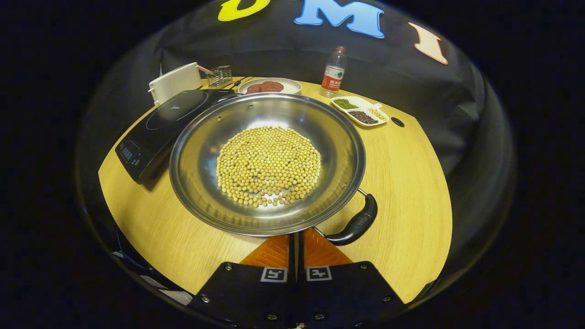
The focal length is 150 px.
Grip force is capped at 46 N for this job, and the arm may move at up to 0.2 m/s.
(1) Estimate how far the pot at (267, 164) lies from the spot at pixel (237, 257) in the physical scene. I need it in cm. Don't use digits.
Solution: fifteen centimetres
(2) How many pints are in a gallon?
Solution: 8 pints
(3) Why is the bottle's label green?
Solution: It isn't; the label is red
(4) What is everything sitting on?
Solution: The things are on a light wooden table.
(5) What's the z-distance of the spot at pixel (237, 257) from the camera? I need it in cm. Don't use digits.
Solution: fourteen centimetres
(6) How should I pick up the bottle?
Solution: Gently around its middle, kept upright
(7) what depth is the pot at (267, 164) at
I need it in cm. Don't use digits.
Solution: twenty-one centimetres
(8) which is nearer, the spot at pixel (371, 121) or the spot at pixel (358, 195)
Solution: the spot at pixel (358, 195)
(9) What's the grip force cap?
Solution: 46 N
